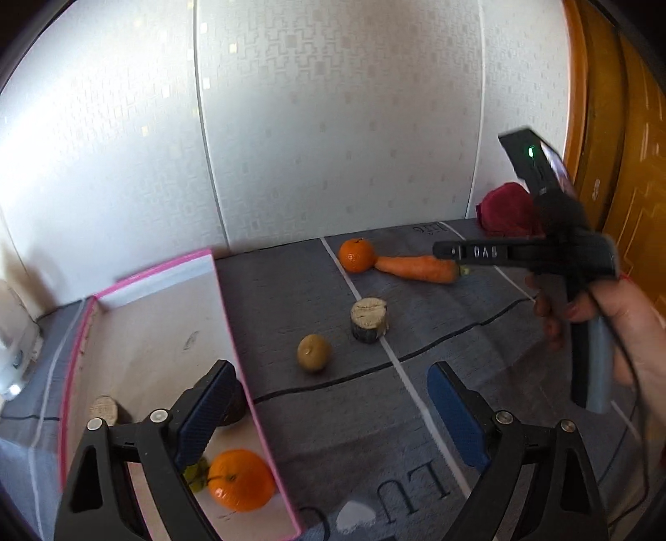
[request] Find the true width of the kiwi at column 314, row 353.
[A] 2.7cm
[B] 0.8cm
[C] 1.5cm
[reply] [A]
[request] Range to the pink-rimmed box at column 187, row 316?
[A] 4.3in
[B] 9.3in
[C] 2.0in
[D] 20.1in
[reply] [B]
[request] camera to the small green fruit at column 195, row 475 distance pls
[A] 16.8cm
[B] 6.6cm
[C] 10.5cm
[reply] [C]
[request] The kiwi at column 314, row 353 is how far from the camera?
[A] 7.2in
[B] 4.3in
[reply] [A]
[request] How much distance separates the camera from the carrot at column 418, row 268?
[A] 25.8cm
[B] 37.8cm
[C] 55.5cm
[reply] [A]
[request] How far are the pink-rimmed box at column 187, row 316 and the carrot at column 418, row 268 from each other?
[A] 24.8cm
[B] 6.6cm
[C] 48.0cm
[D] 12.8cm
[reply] [A]
